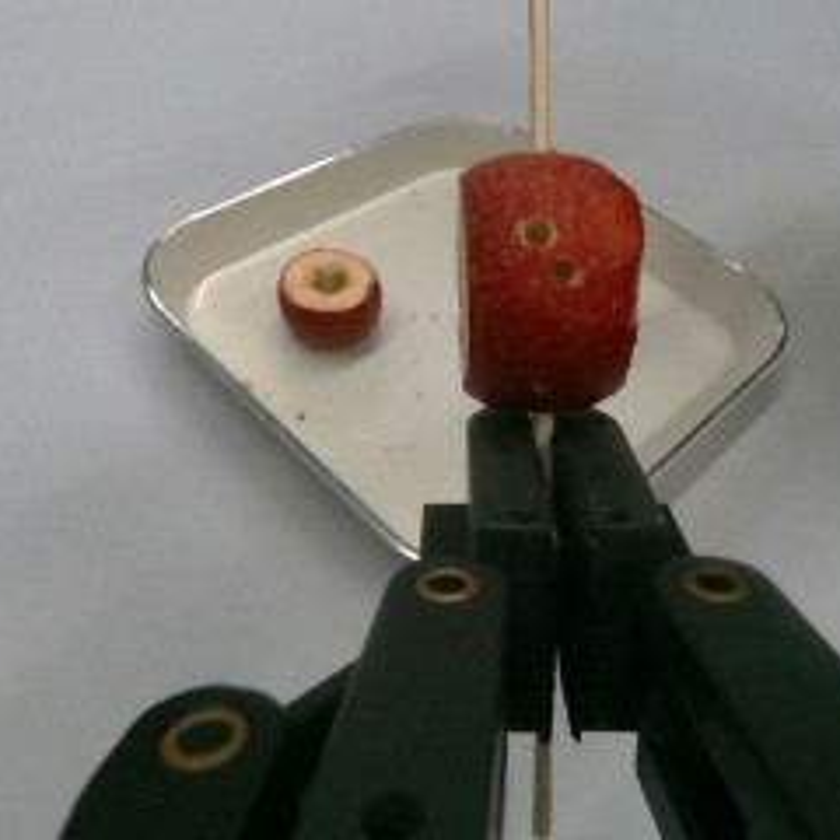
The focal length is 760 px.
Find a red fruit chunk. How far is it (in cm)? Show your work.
Location: (547, 208)
Edges: (551, 155), (551, 411)
Size in the image = 411 - 155 = 256 px
Real size ~ 3.1 cm
Depth = focal length * real size / size in the image = 760 * 3.1 / 256 = 9.2 cm
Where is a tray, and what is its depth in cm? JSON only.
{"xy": [369, 407], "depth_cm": 20.9}
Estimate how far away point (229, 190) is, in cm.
26.8
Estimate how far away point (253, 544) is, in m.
0.18
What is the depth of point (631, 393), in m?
0.23
